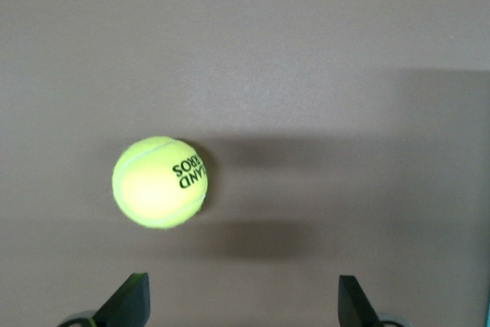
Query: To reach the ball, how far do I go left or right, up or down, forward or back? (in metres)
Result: left: 0.057, then up: 0.045, then forward: 0.043
